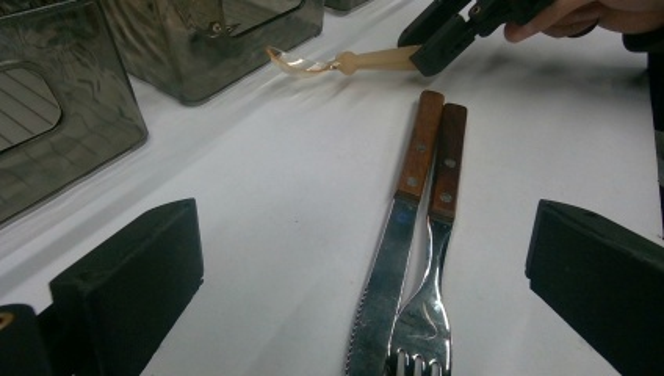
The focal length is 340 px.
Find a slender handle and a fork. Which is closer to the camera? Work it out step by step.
Slender handle: at (389, 58), depth ≈ 23.6 cm
Fork: at (420, 342), depth ≈ 13.1 cm
Comparison: 13.1 < 23.6
Closer: fork
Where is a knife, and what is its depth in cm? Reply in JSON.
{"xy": [381, 293], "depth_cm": 14.1}
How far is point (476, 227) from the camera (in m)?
0.174
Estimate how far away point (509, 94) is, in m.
0.263
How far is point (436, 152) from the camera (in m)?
0.198
